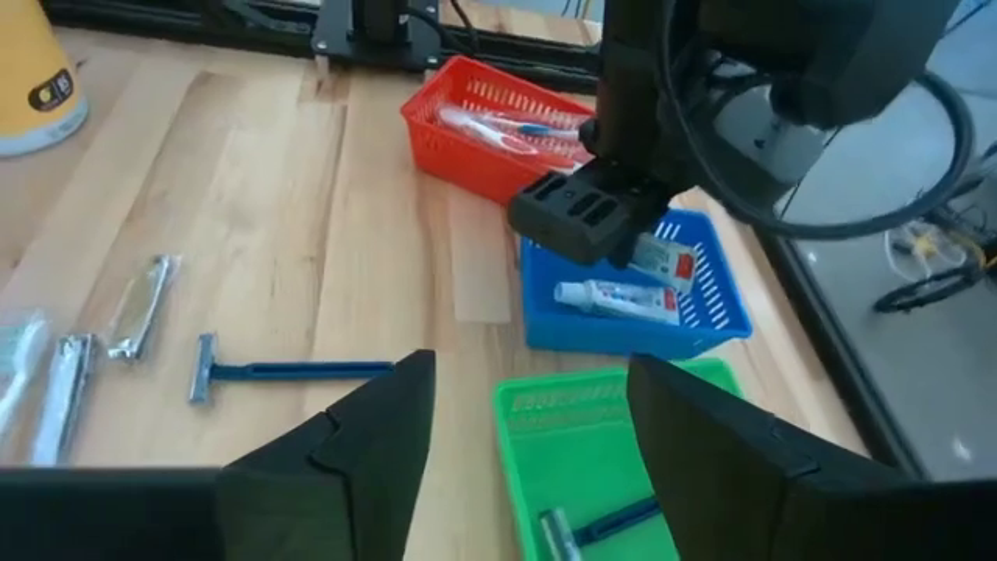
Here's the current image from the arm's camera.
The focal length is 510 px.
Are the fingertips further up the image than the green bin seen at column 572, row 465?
Yes
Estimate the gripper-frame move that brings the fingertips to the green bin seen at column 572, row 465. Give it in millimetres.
right by 37; down by 155; forward by 152
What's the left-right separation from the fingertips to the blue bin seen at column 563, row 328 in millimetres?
right by 33
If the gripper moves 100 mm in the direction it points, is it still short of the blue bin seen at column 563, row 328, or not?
Yes
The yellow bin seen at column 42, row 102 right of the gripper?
No
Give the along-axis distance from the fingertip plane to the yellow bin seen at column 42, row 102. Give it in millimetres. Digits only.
283
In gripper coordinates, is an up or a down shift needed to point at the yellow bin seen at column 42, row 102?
up
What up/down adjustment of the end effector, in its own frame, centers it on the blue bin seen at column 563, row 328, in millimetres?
down by 84
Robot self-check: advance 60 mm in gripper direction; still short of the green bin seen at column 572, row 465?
Yes
